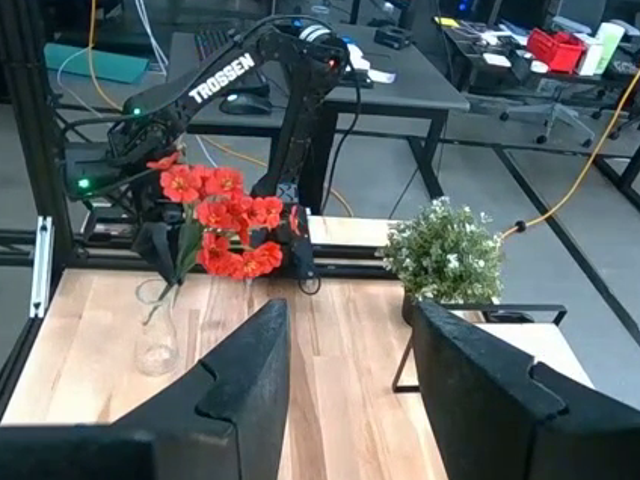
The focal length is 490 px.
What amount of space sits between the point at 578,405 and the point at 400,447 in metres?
0.65

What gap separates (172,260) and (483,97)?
3619 mm

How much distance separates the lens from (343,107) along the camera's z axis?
120.4 centimetres

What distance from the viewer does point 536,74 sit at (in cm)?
220.4

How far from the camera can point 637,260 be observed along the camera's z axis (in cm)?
253.5

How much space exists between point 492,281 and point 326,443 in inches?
12.77

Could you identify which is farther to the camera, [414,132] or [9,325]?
[414,132]

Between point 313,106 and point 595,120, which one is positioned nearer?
point 313,106

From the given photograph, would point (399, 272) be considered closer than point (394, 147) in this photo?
Yes

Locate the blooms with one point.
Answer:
(222,210)

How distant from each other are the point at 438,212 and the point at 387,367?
249 millimetres

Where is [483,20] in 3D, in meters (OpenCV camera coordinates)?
(1.206, -1.620, 3.580)

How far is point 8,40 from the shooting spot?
56.7cm

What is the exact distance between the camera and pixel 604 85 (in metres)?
2.33

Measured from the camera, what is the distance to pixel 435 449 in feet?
2.17

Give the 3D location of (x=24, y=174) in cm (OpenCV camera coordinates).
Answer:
(-142.5, -31.6, 231.3)

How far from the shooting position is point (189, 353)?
2.345 feet

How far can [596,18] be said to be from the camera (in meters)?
3.32
